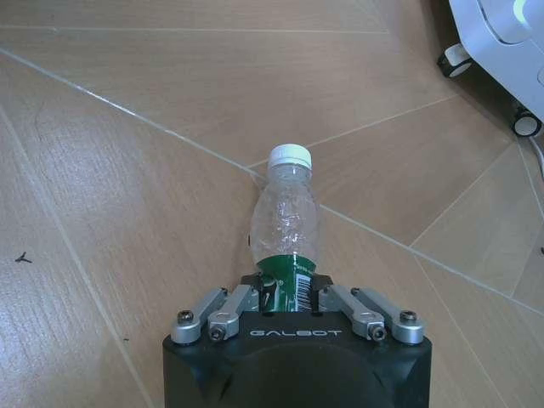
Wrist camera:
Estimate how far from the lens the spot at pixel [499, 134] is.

0.662 metres.

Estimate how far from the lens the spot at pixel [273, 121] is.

0.316 metres.

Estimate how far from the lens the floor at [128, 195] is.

0.215 metres.

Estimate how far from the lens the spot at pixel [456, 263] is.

0.390 metres.

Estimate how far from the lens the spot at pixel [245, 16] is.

0.357 metres.

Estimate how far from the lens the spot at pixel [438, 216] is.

0.411 metres.

